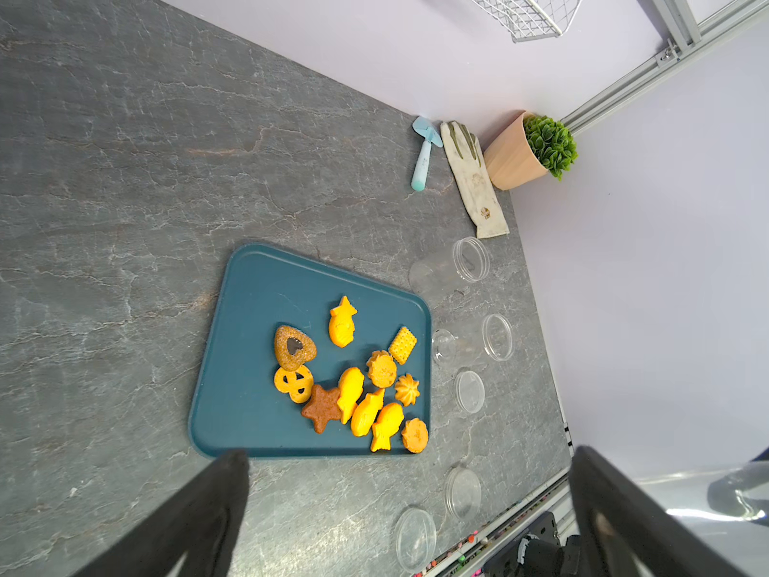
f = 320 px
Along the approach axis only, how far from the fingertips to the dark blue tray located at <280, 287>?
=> ~0.29 meters
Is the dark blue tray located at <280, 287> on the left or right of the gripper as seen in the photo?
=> Left
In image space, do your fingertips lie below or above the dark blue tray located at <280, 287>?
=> Below
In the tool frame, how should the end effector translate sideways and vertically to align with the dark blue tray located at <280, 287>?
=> Left 0.15 meters, then down 0.09 meters
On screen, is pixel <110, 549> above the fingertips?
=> No
